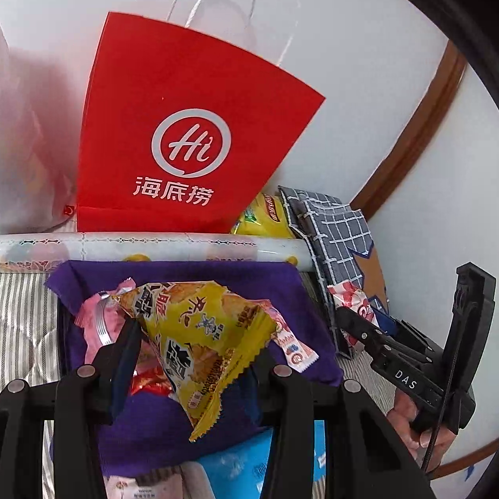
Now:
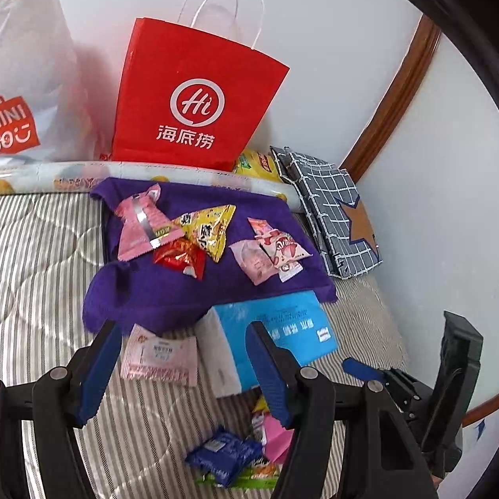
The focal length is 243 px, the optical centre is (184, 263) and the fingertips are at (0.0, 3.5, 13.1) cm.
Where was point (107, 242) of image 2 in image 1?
[68, 354]
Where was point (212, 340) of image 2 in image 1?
[199, 488]
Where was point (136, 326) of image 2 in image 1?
[113, 476]
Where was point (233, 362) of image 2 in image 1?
out of view
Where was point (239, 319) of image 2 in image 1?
[231, 477]
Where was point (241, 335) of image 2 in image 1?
[233, 492]
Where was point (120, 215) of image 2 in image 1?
[83, 325]
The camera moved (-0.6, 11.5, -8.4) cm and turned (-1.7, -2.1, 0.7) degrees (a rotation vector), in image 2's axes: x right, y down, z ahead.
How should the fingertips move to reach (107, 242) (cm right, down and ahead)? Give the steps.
Same point in image 1: (68, 354)
Lens distortion: too large to triangulate
Estimated depth ≈ 26.9 cm
Right of the camera ≈ -8.9 cm
Down from the camera ≈ -2.4 cm
From the fingertips = (right, down, depth) - fingertips = (-8.9, -2.4, 26.9) - (0.0, 3.5, 13.1) = (-8.9, -5.9, 13.8) cm
Would the fingertips close on that exact spot? no
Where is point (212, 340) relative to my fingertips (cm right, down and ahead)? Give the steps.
Same point in image 1: (199, 488)
Lens distortion: too large to triangulate
Estimated depth ≈ 23.0 cm
Right of the camera ≈ 2.7 cm
Down from the camera ≈ 7.7 cm
From the fingertips = (right, down, depth) - fingertips = (2.7, 7.7, 23.0) - (0.0, 3.5, 13.1) = (2.7, 4.2, 9.9) cm
Would the fingertips close on that exact spot? no
